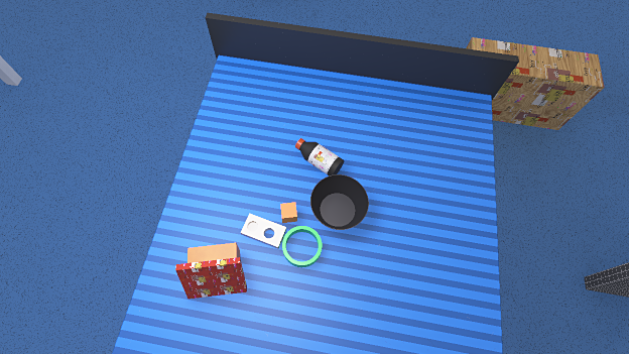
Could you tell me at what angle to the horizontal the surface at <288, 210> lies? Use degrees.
approximately 0 deg

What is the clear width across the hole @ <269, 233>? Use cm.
approximately 2.6 cm

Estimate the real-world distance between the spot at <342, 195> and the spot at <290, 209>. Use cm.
approximately 14.1 cm

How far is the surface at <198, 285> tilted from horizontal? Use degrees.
approximately 70 deg

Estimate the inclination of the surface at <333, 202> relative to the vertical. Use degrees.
approximately 90 deg

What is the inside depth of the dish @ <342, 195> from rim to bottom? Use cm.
approximately 5.7 cm

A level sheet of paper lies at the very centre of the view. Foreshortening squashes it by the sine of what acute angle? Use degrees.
approximately 66 deg

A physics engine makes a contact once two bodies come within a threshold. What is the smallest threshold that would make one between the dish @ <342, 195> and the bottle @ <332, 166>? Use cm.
approximately 1.6 cm

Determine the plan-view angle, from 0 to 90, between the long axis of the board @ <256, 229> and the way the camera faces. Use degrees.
approximately 73 deg

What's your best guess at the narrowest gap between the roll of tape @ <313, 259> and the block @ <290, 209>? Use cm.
approximately 1.9 cm

